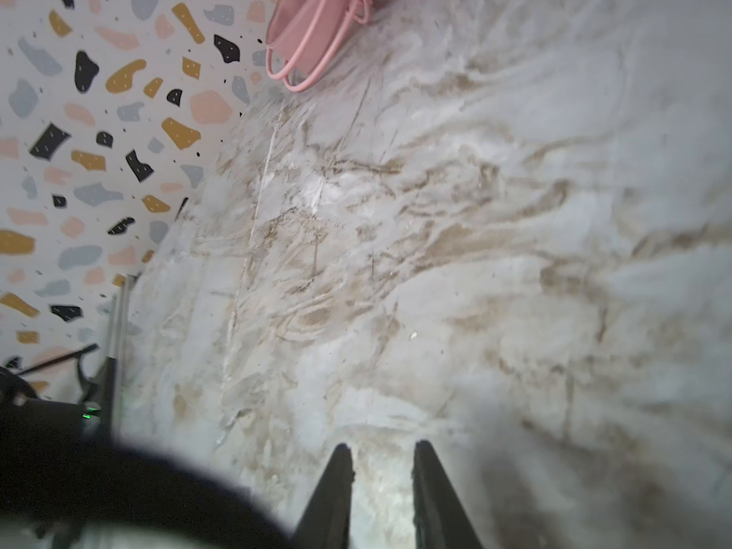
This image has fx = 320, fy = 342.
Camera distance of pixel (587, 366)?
4 inches
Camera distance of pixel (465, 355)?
5 inches
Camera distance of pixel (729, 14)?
4 inches
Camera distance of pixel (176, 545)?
8 inches
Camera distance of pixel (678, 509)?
3 inches
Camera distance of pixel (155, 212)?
23 inches
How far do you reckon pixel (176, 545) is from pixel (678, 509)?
10 inches
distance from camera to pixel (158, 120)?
22 inches
